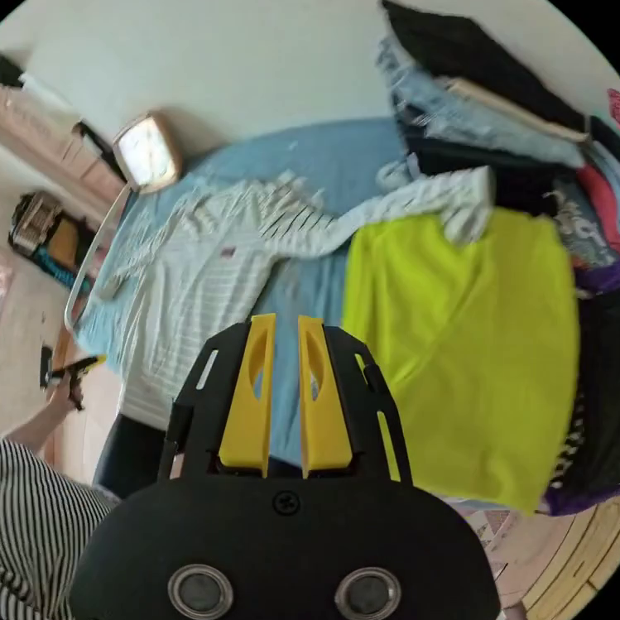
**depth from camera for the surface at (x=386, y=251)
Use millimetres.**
About 308 millimetres from the camera.

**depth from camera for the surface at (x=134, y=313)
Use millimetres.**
About 667 millimetres from the camera.

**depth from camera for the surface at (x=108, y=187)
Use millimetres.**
About 1313 millimetres from the camera.

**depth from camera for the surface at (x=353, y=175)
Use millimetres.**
About 587 millimetres from the camera.

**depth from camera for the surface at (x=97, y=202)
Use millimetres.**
About 1500 millimetres from the camera.

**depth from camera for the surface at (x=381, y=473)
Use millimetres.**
About 54 millimetres from the camera.

